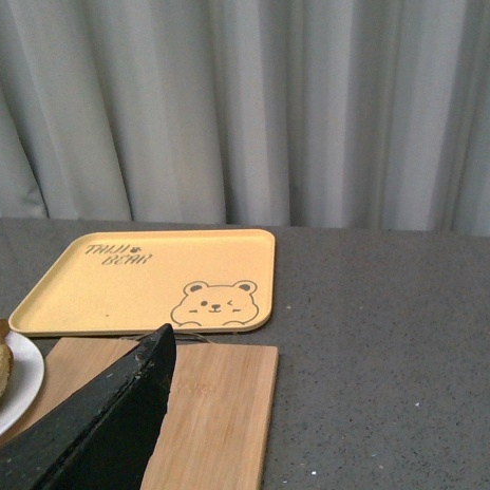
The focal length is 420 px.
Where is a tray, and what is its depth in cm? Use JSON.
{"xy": [125, 283], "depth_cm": 57.5}
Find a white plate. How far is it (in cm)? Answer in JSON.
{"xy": [25, 378], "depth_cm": 41.7}
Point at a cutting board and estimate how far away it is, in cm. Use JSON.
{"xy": [211, 445], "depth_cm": 34.4}
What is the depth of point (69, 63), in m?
0.591
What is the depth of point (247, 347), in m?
0.446
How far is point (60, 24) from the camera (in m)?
0.564
